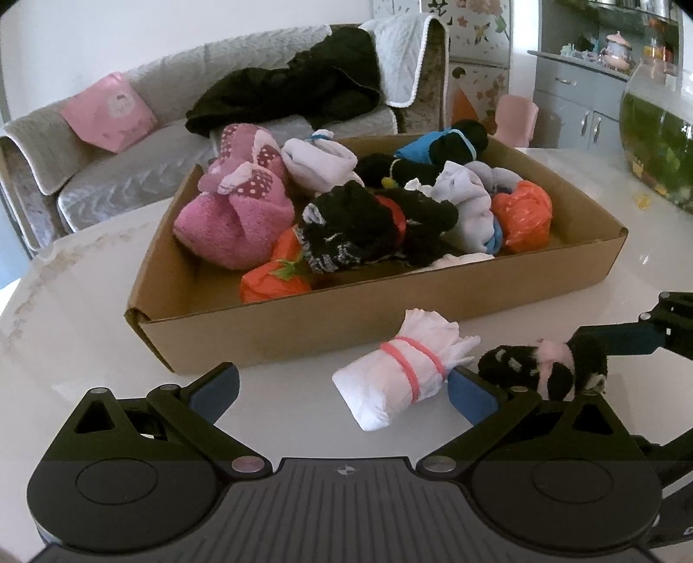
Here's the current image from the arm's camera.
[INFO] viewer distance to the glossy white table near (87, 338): 189 mm
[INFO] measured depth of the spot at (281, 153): 246 mm
